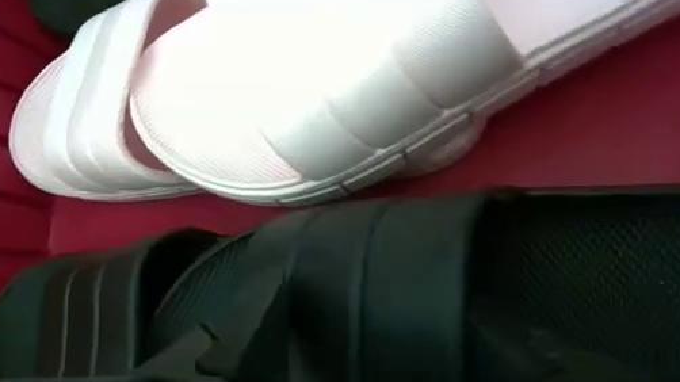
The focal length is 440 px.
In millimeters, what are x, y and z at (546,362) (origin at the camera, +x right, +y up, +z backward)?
(29, -24, -62)

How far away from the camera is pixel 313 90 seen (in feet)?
0.411

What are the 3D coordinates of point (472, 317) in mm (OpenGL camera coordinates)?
(23, -23, -79)

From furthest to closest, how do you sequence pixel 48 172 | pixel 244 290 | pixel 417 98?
pixel 48 172
pixel 417 98
pixel 244 290

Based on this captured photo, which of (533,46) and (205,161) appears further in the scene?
(205,161)

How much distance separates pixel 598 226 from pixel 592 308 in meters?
0.017

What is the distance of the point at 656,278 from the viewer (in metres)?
0.094

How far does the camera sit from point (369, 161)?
134 mm

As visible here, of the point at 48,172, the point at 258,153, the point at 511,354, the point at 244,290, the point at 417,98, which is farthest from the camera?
the point at 48,172

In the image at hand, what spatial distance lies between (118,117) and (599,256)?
0.548 ft

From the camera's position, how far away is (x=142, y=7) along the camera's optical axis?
0.590 feet

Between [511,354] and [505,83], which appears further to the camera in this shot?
[505,83]

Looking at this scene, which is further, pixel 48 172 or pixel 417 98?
pixel 48 172

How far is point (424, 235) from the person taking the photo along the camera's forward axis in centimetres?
8.9

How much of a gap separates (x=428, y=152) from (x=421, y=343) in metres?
0.072

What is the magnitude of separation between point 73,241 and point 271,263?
18.2cm

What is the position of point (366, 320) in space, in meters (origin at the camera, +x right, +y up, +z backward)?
(0.005, -0.026, -0.087)

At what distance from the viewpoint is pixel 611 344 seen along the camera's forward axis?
9.6 centimetres

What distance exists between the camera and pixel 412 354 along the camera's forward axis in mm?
83

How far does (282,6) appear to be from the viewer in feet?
0.430

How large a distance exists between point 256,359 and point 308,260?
3.3 cm

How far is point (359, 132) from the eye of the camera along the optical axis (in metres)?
0.125

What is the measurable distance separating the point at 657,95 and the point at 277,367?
0.148 meters
